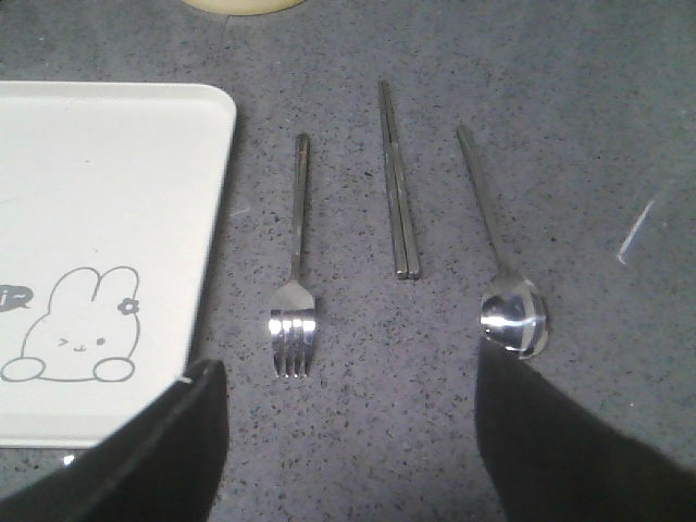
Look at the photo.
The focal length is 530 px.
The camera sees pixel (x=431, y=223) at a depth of 13 inches.
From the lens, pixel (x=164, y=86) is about 16 inches away.
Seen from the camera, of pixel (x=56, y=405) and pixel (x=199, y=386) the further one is pixel (x=56, y=405).
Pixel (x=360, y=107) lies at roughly 16 inches from the camera.
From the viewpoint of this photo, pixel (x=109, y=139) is 15 inches away.
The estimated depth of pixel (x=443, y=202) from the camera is 14 inches.
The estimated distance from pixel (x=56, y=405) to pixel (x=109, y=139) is 8 inches.
